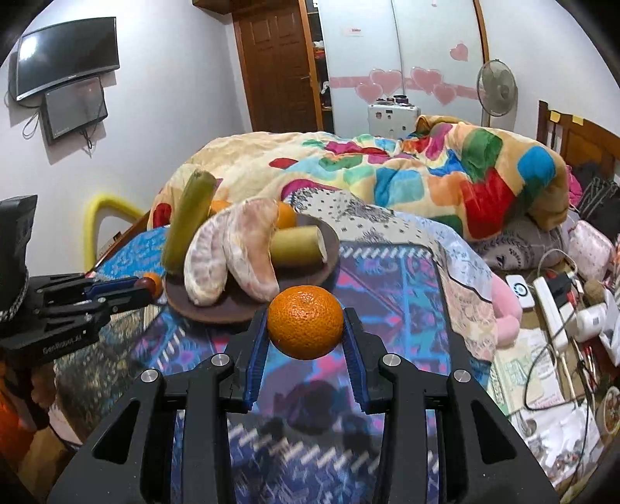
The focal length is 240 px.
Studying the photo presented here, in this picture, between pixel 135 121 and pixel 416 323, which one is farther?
pixel 135 121

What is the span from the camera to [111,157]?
3.244ft

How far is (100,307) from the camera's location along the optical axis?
124 millimetres

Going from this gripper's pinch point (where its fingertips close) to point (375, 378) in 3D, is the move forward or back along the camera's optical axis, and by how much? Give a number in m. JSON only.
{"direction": "back", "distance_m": 0.058}

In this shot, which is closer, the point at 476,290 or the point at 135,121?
the point at 476,290

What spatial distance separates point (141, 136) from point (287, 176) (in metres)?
1.407

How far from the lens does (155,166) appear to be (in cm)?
137.3

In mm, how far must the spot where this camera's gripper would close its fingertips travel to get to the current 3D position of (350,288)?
99

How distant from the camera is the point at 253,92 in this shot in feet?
7.429

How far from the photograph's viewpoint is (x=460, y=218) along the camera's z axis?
420mm

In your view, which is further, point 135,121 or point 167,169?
point 167,169

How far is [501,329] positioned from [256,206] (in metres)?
0.414

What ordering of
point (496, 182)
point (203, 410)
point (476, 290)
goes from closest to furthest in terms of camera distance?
1. point (203, 410)
2. point (476, 290)
3. point (496, 182)

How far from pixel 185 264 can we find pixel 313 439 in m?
0.188

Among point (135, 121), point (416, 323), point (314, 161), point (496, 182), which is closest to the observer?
point (416, 323)

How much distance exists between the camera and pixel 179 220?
222 mm

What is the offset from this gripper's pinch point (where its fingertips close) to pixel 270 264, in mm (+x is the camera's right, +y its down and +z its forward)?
(-30, -30, 84)

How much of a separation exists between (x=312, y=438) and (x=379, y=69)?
2.173 metres

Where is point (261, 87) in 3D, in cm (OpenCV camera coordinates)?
(-47.2, -193.6, 221.0)

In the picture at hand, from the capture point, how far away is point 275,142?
88.1 centimetres

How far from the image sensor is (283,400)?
14.1 centimetres

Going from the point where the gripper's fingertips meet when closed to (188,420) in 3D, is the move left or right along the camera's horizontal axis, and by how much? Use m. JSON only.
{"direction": "left", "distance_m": 0.033}

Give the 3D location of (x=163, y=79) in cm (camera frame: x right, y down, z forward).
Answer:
(-106.7, -136.2, 121.7)

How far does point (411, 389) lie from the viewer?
2.40 inches

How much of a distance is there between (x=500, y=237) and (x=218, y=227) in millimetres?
557

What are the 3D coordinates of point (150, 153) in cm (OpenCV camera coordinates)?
(-105.9, -71.9, 130.6)

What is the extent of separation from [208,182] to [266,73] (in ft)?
8.969
